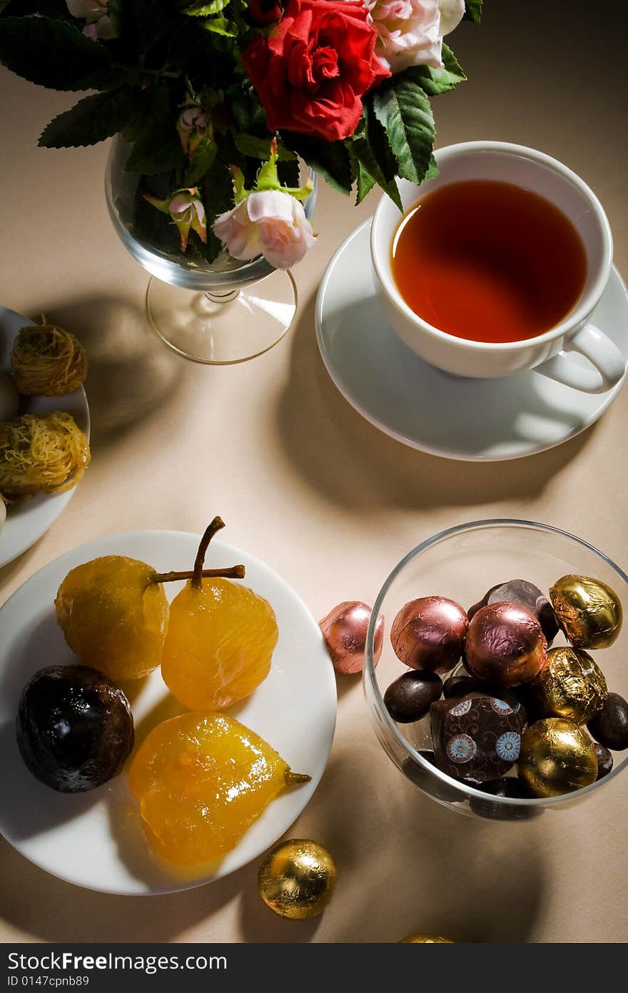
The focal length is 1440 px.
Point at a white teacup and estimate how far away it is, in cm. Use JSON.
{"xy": [530, 349], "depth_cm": 60.6}
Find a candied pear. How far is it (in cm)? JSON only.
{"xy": [218, 639], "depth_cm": 57.8}
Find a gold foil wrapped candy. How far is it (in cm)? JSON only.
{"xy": [556, 758], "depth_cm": 56.1}
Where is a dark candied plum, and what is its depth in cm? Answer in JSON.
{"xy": [73, 728], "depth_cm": 56.1}
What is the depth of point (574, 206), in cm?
64.1
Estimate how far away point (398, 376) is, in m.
0.660
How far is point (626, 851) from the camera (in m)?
0.614
